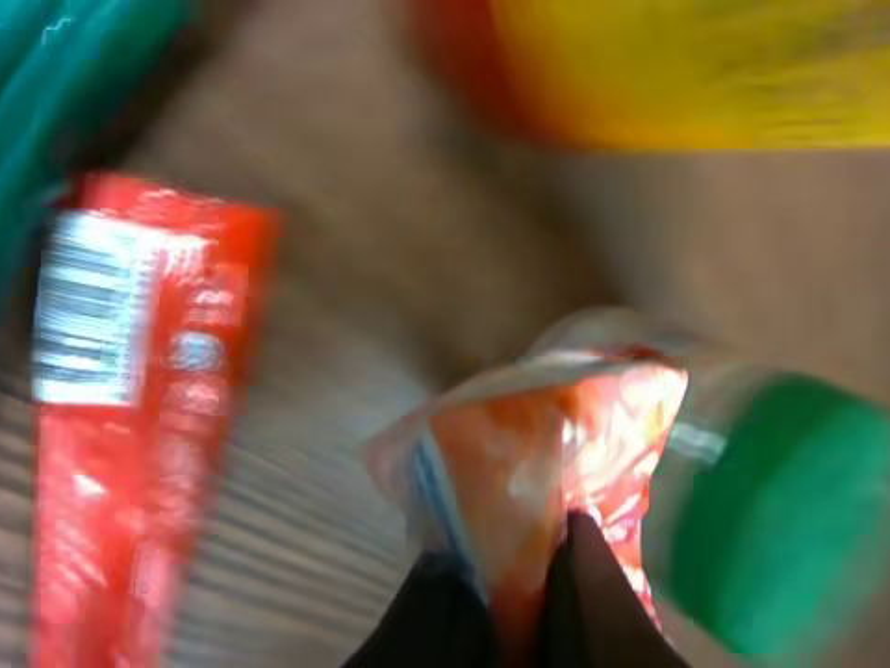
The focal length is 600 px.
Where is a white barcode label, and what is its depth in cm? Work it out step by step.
Pixel: (101, 251)
Edge pixels: (78, 403), (107, 220)
Span in pixels = √((107 - 78)² + (403 - 220)²) = 185 px
True span ≈ 3.2 cm
Depth = focal length · true span / span in pixels = 600 · 3.2 / 185 = 10.4 cm
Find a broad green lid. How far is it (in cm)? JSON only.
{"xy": [805, 501], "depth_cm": 12.1}
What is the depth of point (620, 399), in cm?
9.3
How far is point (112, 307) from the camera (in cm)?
10.1
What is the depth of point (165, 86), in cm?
10.7
